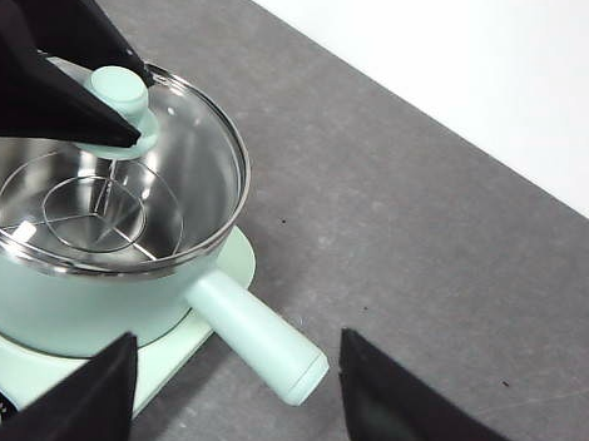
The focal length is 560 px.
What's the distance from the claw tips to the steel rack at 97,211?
I'd put it at 9.4 in.

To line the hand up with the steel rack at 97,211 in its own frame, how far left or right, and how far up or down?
It's 3.4 in to the left and 2.0 in down in the gripper's frame.

